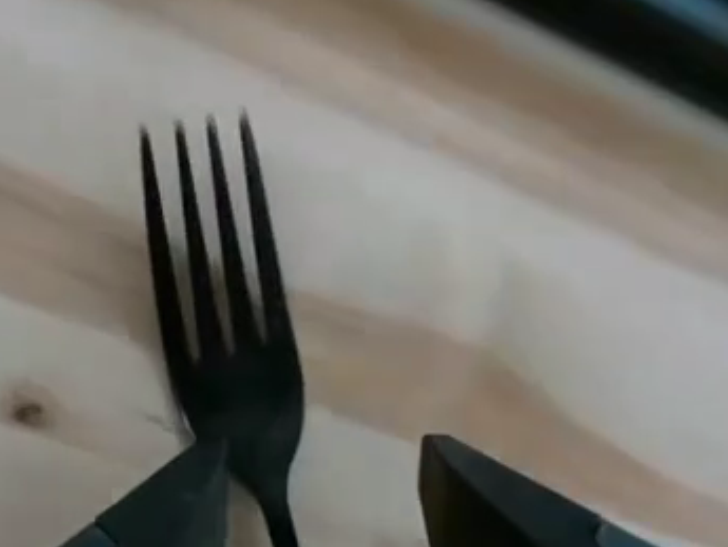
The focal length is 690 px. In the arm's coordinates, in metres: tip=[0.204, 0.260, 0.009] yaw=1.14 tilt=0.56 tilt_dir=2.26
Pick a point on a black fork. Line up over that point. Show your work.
Black fork: pixel (220, 366)
Where the gripper would land: (296, 466)
Error right in the picture ≈ -0.015 m
Error up in the picture ≈ 0.018 m
Picture right, in the arm's axes = (cos(yaw), sin(yaw)) = (cos(1.14), sin(1.14)) = (0.418, 0.909)
Picture up, in the arm's axes = (-sin(yaw), cos(yaw)) = (-0.909, 0.418)
Move = error right * picture right + error up * picture up = -0.015 * (0.418, 0.909) + 0.018 * (-0.909, 0.418) = (-0.023, -0.006) m
New position = tip + move = (0.204, 0.260) + (-0.023, -0.006) = (0.181, 0.254) m
Length of the move = sqrt((-0.023)^2 + (-0.006)^2) = 0.024 m
Lined up already (within 0.02 m)? 0.024 >= 0.02, so no
